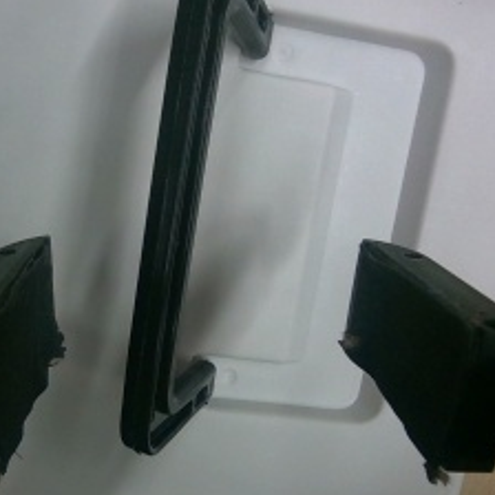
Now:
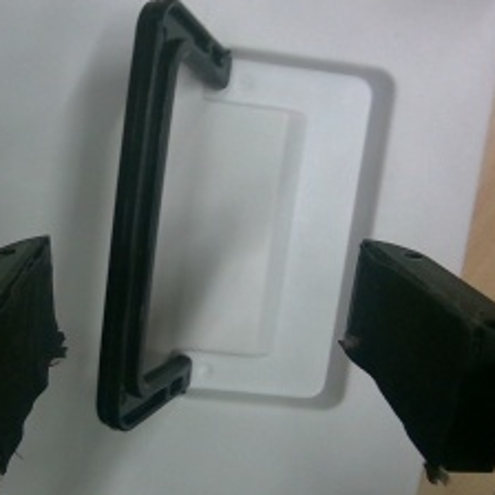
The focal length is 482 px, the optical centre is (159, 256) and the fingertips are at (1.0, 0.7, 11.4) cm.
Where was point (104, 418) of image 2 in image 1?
[130, 441]
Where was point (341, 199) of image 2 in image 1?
[387, 189]
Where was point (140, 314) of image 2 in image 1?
[174, 321]
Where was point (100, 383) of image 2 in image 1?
[126, 399]
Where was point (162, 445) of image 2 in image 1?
[180, 460]
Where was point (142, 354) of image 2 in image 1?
[173, 366]
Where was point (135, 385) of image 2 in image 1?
[166, 402]
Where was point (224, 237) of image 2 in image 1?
[258, 229]
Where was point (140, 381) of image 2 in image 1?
[169, 396]
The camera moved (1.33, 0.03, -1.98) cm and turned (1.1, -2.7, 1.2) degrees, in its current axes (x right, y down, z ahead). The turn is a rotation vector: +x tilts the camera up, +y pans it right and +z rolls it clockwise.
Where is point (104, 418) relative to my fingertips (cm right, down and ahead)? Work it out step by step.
Match in image 1: (130, 441)
Lens distortion: small
With the camera's turn undone = (130, 441) rotated by (-1.1, 2.7, -1.2) degrees = (157, 452)
Shift in x = 157 - 104 = 53 px
Pixels from centre = 157 - 159 = -2 px
Depth = (focal length × move right - pixels from centre × move ahead) / shift = (482 × 1.33 - (-2) × (-1.98)) / 53 = (641.06 - 3.96) / 53 = 637.1 / 53 = 12.0 cm
Right of the camera = (x - centre x) × depth / focal length = (104 - 159) × 12.0 / 482 = -1.4 cm
Down from the camera = (y - centre y) × depth / focal length = (418 - 256) × 12.0 / 482 = 4.0 cm
From the fingertips = (right, down, depth) - fingertips = (-1.4, 4.0, 12.0) - (1.0, 0.7, 11.4) = (-2.4, 3.3, 0.6) cm
Is that point where the fingertips would close? no
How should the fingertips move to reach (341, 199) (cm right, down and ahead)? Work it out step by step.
Match in image 1: (387, 189)
Lens distortion: small
With the camera's turn undone = (387, 189) rotated by (-1.1, 2.7, -1.2) degrees = (413, 192)
Shift in x = 413 - 341 = 72 px
Pixels from centre = 413 - 159 = 254 px
Depth = (focal length × move right - pixels from centre × move ahead) / shift = (482 × 1.33 - 254 × (-1.98)) / 72 = (641.06 - (-502.92)) / 72 = 1143.98 / 72 = 15.9 cm
Right of the camera = (x - centre x) × depth / focal length = (341 - 159) × 15.9 / 482 = 6.0 cm
Down from the camera = (y - centre y) × depth / focal length = (199 - 256) × 15.9 / 482 = -1.9 cm
From the fingertips = (right, down, depth) - fingertips = (6.0, -1.9, 15.9) - (1.0, 0.7, 11.4) = (5.0, -2.6, 4.5) cm
Is that point where the fingertips would close? no
